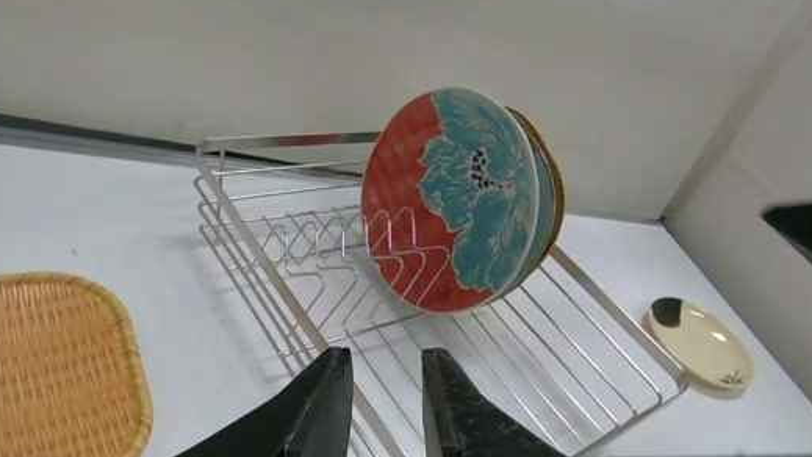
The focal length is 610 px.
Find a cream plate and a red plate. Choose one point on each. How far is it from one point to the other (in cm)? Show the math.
Cream plate: at (701, 345), depth ≈ 80.0 cm
Red plate: at (451, 204), depth ≈ 59.1 cm
Gap in the image plane ≈ 37.7 cm
Depth gap = 80.0 − 59.1 = 20.9 cm
Total distance = √(gap in the image plane² + depth gap²) = √(37.7² + 20.9²) = 43.1 cm
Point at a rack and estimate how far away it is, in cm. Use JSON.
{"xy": [592, 360], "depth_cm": 69.9}
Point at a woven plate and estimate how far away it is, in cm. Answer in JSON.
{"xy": [5, 368], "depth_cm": 42.7}
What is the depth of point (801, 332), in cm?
87.4
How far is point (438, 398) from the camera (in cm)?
10.7
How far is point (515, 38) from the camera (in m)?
0.756
